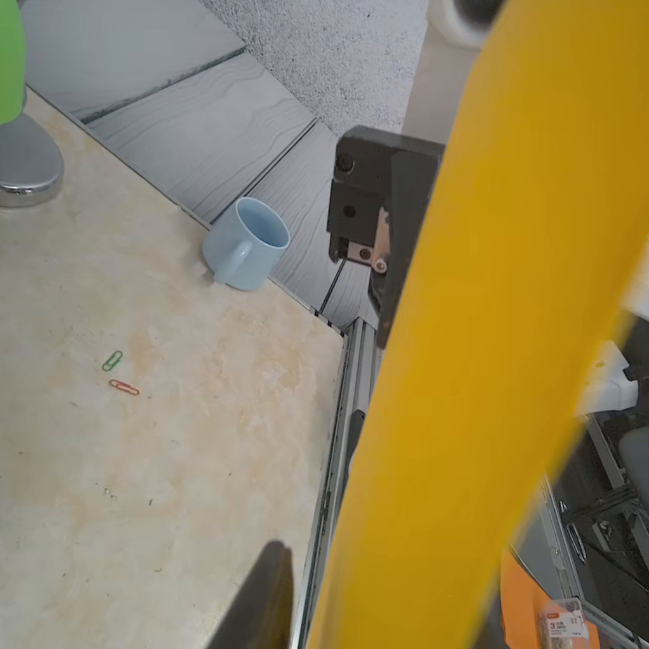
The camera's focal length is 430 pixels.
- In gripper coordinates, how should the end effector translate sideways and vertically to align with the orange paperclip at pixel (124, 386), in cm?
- Aligning the claw with the orange paperclip at pixel (124, 386) in the tool frame takes 21.2cm left and 15.8cm down.
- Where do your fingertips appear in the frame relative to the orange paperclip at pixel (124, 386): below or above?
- In the frame, the fingertips are below the orange paperclip at pixel (124, 386).
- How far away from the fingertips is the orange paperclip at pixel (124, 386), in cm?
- The gap between the jaw tips and the orange paperclip at pixel (124, 386) is about 38.2cm.
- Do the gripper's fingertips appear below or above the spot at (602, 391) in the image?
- The gripper's fingertips appear below the spot at (602, 391) in the image.
